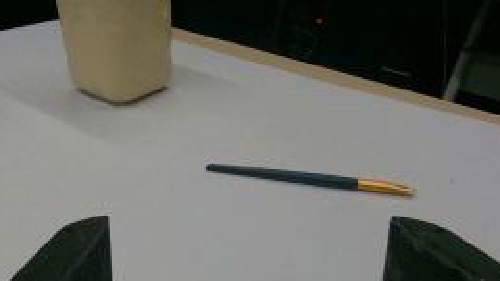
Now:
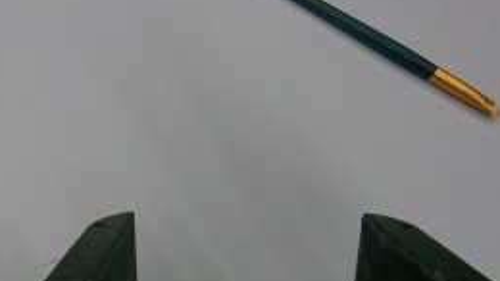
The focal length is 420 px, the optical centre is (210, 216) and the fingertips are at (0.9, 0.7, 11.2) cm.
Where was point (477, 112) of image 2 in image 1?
[400, 195]
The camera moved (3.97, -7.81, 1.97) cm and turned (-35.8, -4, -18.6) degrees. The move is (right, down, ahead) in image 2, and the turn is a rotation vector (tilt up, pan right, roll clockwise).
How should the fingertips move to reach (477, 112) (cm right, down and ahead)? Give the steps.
In image 1: (400, 195)
Lens distortion: small
Without the rotation = (400, 195) rotated by (35.8, 4, 18.6) degrees = (528, -25)
Shift in y = -25 - 112 = -137 px
Pixels from centre = -25 - 216 = -241 px
Depth = (focal length × move down - pixels from centre × move ahead) / shift = (420 × (-7.81) - (-241) × 1.97) / (-137) = (-3280.2 - (-474.77)) / (-137) = -2805.43 / (-137) = 20.5 cm
Right of the camera = (x - centre x) × depth / focal length = (477 - 210) × 20.5 / 420 = 13.0 cm
Down from the camera = (y - centre y) × depth / focal length = (112 - 216) × 20.5 / 420 = -5.1 cm
From the fingertips = (right, down, depth) - fingertips = (13.0, -5.1, 20.5) - (0.9, 0.7, 11.2) = (12.1, -5.8, 9.3) cm
Would the fingertips close on that exact spot? no
